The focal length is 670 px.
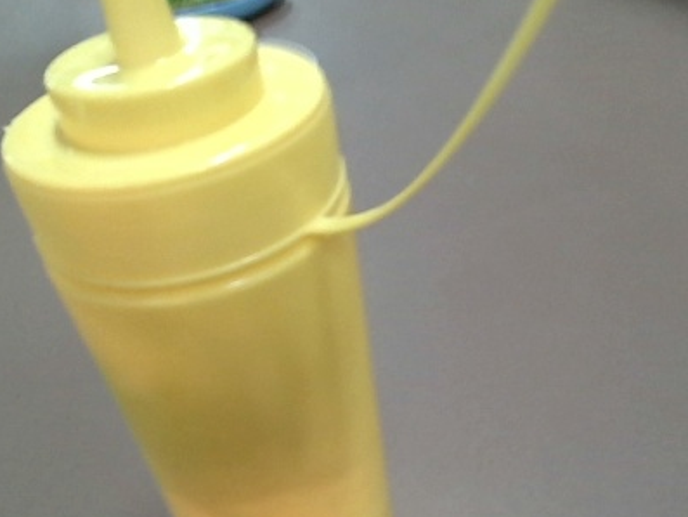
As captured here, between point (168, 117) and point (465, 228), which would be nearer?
point (168, 117)

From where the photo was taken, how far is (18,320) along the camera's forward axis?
1.154 feet

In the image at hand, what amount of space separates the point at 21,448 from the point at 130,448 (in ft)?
0.164

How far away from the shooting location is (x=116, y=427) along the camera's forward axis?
0.280 metres

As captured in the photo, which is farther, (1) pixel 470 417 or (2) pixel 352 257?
(1) pixel 470 417

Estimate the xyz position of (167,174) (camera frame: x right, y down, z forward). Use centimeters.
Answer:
(-2.7, -1.3, 10.2)

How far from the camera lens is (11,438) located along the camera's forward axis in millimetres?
283

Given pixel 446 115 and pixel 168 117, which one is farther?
pixel 446 115

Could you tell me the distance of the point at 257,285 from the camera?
115 millimetres

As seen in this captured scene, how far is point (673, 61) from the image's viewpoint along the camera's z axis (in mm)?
516

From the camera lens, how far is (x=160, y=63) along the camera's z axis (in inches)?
4.44

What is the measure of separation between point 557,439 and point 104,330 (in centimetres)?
18.8

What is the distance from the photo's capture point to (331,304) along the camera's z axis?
0.131m

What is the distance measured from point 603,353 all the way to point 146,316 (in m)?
0.223

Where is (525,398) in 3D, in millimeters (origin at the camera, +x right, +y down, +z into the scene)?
(73, 56, 267)

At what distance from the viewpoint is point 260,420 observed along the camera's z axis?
13.3cm

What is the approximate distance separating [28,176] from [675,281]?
0.291m

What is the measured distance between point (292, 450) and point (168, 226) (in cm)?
6.2

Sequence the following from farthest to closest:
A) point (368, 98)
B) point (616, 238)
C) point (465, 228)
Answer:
point (368, 98) > point (465, 228) > point (616, 238)

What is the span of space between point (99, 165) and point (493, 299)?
243 mm

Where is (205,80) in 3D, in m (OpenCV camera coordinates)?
(-0.022, -0.028, 0.108)

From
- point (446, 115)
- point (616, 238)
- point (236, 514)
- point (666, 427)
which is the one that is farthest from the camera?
point (446, 115)

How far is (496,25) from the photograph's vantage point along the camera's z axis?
0.628 meters
